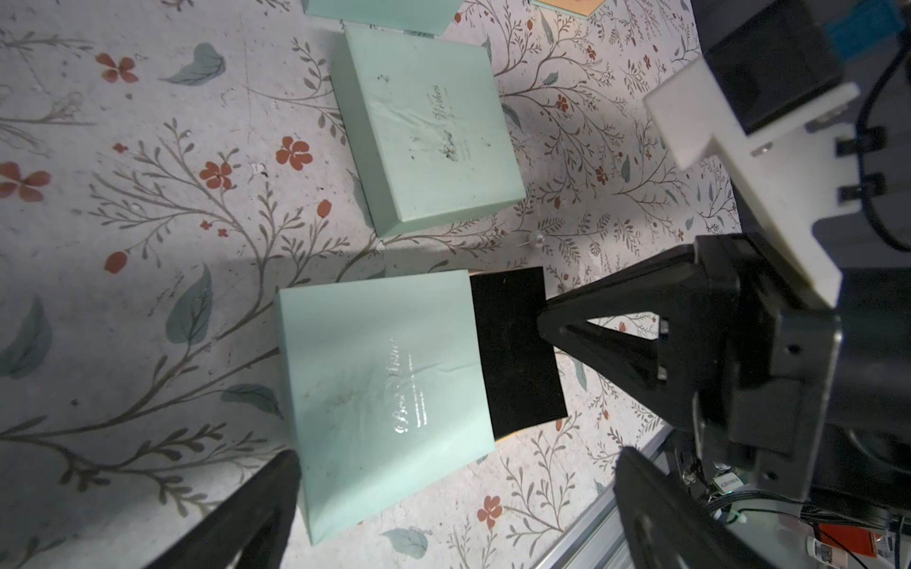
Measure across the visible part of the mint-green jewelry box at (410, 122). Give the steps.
Real size ≈ 9.5 cm
Endpoints: (348, 139), (499, 98)
Size in pixels = √((499 - 348)² + (139 - 98)²) = 156 px
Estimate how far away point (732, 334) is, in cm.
12.0
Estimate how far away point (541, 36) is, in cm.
29.1
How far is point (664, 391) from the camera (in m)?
0.139
